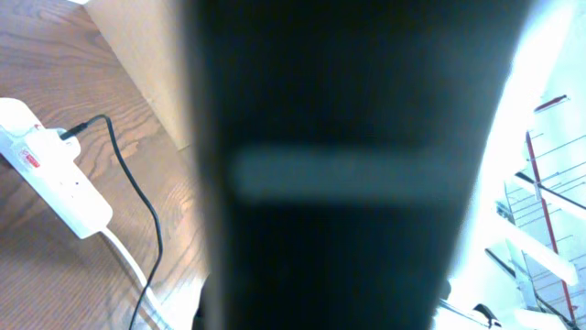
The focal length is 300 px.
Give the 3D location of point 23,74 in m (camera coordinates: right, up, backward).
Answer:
(-0.416, 0.138, -0.451)

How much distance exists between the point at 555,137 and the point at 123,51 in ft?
11.31

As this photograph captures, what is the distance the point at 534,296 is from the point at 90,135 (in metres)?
4.18

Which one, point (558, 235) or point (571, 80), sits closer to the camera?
point (571, 80)

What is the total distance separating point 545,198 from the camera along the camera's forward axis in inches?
107.09

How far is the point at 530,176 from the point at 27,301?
3.51 meters

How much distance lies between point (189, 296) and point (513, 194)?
343.9 cm

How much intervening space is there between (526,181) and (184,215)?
325.1 cm

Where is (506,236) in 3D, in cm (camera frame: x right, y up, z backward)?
(226.9, -76.3, -315.8)

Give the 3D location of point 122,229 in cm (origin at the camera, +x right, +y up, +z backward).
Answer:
(-29.1, -10.9, -49.7)

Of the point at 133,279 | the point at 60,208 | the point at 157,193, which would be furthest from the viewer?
the point at 157,193

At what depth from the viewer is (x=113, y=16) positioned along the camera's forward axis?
692 mm

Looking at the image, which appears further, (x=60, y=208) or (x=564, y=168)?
(x=564, y=168)

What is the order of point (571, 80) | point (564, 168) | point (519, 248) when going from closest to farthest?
point (571, 80)
point (564, 168)
point (519, 248)

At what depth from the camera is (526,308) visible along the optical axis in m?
3.15

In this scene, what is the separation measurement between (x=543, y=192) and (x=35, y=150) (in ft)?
11.61

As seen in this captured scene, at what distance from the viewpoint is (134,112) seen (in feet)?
2.29

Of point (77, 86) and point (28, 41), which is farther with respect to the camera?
point (77, 86)

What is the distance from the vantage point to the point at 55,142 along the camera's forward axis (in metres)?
0.38

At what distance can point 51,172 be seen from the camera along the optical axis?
382 millimetres

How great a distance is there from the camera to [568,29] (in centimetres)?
244.8

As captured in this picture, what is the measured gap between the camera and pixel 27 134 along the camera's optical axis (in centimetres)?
38.0

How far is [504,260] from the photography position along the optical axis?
338.0 centimetres
